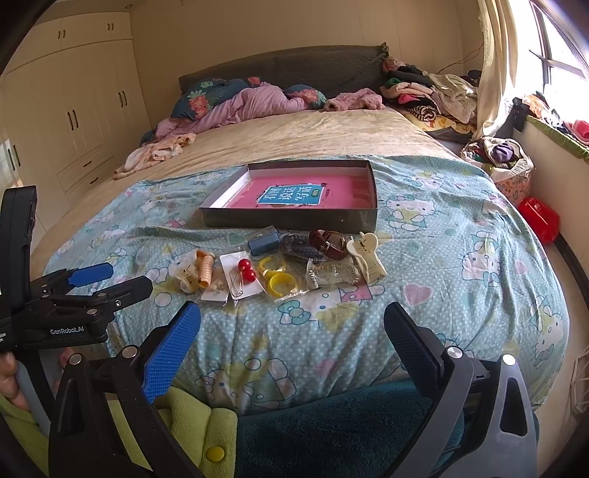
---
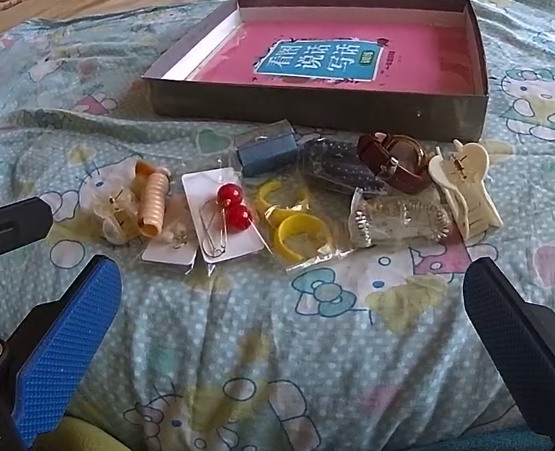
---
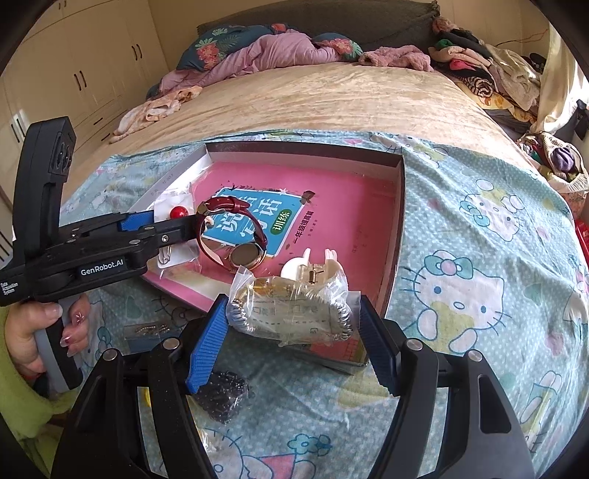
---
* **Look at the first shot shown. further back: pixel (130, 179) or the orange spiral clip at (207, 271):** pixel (130, 179)
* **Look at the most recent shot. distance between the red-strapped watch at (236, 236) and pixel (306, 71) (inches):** 40.1
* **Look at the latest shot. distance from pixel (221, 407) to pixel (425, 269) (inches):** 7.4
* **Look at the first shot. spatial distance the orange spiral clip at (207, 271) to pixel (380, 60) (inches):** 89.5
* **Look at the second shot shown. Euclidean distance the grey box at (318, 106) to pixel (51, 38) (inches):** 21.8
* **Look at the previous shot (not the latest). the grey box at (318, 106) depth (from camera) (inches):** 12.5
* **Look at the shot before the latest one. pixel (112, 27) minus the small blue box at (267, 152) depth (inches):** 10.8
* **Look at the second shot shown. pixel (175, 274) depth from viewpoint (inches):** 10.7
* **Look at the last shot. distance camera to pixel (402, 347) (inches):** 2.7
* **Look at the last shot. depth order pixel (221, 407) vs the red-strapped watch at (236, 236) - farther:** red-strapped watch at (236, 236)
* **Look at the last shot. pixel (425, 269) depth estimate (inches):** 6.6
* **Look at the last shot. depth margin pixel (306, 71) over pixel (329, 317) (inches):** 29.4
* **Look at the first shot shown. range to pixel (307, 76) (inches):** 65.9
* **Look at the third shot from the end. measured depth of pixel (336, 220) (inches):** 12.9
